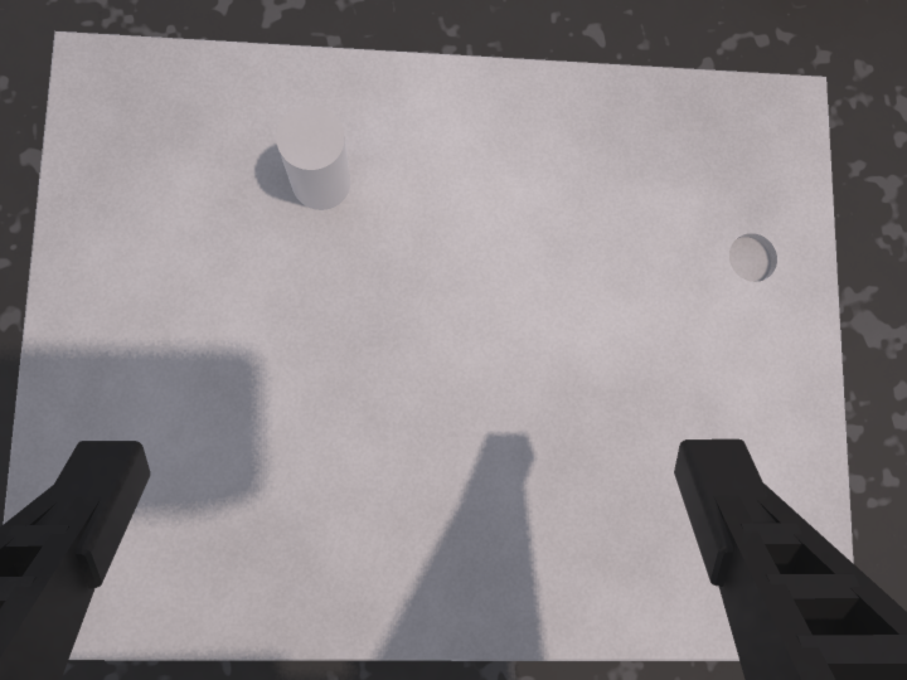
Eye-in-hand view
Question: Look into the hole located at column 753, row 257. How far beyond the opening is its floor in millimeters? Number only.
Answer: 3

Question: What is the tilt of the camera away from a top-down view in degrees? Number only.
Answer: 10

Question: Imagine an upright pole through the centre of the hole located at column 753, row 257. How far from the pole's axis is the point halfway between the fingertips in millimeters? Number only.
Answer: 94

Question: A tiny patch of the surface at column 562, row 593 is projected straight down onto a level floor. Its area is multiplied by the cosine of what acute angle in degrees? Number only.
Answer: 0

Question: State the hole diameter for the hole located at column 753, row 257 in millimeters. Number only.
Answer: 12

